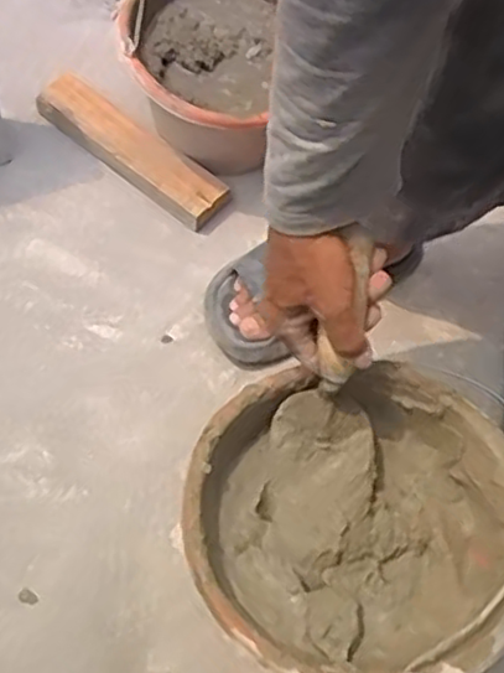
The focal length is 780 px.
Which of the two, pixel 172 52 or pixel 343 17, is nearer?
pixel 343 17

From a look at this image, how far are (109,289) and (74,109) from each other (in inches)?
9.07

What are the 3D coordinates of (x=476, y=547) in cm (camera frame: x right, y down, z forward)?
(17.3, 15.8, 65.7)

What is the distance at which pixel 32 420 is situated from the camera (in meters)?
0.767

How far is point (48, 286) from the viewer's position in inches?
32.67

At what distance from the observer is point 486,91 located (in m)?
0.531

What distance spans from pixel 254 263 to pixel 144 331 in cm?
13.6

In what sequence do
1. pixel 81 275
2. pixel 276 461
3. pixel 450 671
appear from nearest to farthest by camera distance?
1. pixel 450 671
2. pixel 276 461
3. pixel 81 275

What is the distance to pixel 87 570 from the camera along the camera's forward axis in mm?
720

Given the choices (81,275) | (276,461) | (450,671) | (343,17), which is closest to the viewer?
(343,17)

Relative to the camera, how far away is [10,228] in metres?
0.865

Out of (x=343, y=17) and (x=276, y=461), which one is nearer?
(x=343, y=17)

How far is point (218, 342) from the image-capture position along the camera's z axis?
0.794 meters

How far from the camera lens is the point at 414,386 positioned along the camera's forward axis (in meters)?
0.651

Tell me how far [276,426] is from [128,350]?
0.231 m

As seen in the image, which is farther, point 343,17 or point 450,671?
point 450,671

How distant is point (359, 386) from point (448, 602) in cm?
16.8

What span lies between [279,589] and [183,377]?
253 mm

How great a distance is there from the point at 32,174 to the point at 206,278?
250mm

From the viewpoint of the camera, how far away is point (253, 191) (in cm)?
89.1

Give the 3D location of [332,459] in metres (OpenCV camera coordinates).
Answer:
(0.061, 0.091, 0.639)

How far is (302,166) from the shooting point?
18.42 inches

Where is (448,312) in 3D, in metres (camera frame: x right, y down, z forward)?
(0.209, -0.031, 0.859)
